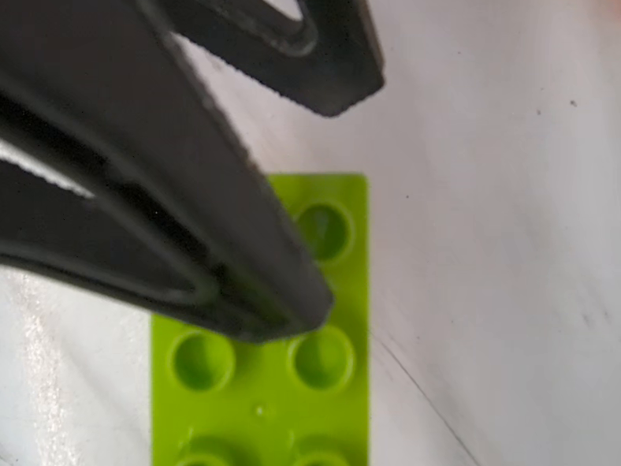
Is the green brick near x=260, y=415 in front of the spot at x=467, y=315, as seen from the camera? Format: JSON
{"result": true}

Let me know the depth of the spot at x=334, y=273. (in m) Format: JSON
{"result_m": 0.077}

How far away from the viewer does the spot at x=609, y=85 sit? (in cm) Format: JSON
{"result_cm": 22.1}

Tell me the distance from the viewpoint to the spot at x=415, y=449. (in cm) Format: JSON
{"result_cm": 21.8}

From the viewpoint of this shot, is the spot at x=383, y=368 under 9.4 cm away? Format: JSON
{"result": false}

